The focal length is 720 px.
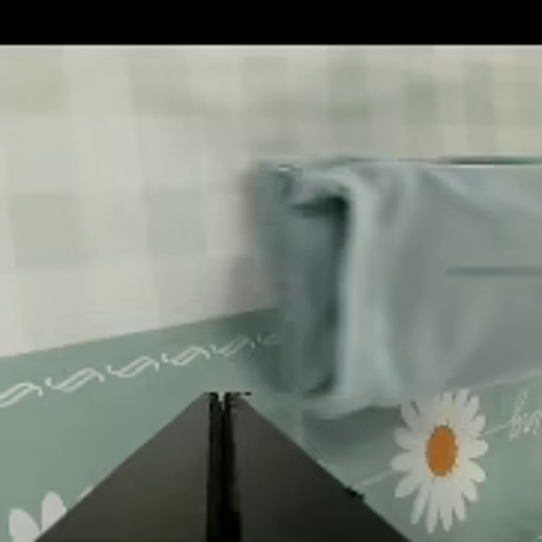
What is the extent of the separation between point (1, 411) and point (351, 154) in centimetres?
28.9

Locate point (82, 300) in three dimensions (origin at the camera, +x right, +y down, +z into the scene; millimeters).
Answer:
(-97, 15, 364)

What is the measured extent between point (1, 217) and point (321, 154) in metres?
0.222

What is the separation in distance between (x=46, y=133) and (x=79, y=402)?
13.7cm

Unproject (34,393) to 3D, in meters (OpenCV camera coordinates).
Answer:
(-0.116, 0.060, 0.345)

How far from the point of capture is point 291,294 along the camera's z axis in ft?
1.501

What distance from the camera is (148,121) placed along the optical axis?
1.302 feet

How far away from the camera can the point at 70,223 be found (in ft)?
1.191

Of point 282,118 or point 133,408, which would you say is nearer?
point 133,408

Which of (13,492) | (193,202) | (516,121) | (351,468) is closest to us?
(13,492)

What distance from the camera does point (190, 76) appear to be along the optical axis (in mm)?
417

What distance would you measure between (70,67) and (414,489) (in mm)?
371

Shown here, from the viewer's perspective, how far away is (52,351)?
35.2 centimetres

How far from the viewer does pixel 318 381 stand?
467 mm

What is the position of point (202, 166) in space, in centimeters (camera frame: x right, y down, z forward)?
(-4.0, -6.1, 41.9)

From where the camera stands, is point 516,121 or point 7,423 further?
point 516,121

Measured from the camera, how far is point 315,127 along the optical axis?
481 mm

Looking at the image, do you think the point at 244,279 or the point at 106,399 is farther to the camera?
the point at 244,279

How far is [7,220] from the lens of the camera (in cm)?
34.2

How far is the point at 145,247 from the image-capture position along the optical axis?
0.391m

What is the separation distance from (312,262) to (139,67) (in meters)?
0.163

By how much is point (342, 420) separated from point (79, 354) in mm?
199

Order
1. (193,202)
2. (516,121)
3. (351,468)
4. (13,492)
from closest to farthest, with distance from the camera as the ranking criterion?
(13,492) < (193,202) < (351,468) < (516,121)
